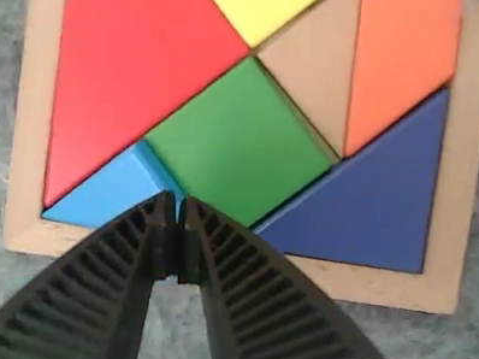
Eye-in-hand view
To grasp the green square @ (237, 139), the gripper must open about 1.5 in.
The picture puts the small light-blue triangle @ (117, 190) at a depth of 6.1 in.
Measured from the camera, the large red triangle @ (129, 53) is 6.1 in away.
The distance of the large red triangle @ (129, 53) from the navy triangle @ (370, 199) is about 3.1 in.
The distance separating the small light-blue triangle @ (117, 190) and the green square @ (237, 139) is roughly 1.5 in.
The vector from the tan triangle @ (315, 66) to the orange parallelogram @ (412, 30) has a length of 1.1 in.
